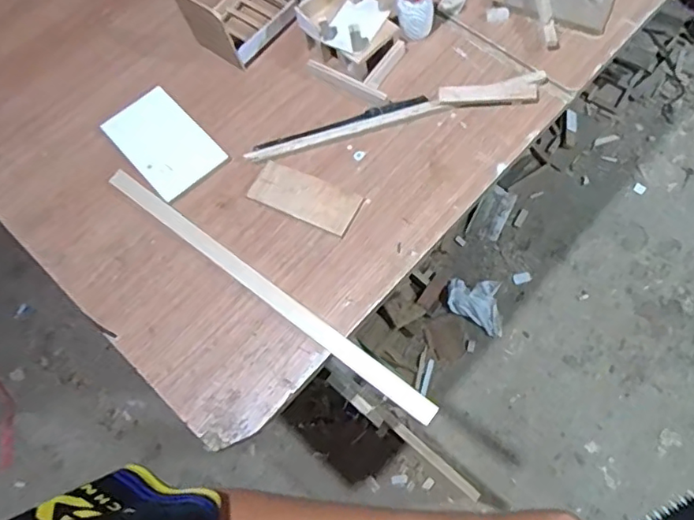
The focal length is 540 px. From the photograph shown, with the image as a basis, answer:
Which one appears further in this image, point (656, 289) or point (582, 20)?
point (656, 289)

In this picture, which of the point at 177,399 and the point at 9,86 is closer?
the point at 177,399

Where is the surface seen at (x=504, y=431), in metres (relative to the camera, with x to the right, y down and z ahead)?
(0.414, 0.450, 1.387)

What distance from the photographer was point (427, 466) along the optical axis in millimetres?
1367

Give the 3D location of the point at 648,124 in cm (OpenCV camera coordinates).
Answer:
(96.9, -43.6, 162.8)

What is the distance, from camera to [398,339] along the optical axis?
1485mm

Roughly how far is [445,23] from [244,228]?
1.744 feet

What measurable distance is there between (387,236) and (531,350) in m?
0.784

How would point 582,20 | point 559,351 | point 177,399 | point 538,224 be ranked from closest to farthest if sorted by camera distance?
point 177,399, point 582,20, point 559,351, point 538,224

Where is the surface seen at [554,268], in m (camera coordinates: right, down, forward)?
(0.601, 0.024, 1.510)

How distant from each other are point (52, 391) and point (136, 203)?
0.888 m

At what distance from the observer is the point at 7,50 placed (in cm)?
106.3

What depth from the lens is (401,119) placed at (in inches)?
36.08

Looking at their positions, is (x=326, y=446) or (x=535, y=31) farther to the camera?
(x=326, y=446)

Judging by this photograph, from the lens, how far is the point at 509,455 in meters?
1.368

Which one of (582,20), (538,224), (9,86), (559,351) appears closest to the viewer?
(582,20)

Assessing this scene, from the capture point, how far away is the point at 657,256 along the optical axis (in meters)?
1.475

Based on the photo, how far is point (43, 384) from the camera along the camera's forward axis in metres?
1.566

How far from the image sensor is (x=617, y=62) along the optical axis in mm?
1686

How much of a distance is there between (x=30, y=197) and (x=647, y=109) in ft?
5.481

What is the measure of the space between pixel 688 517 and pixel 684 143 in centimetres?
168.5

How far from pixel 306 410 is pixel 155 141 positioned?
0.793 m

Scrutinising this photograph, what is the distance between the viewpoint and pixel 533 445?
4.475 feet
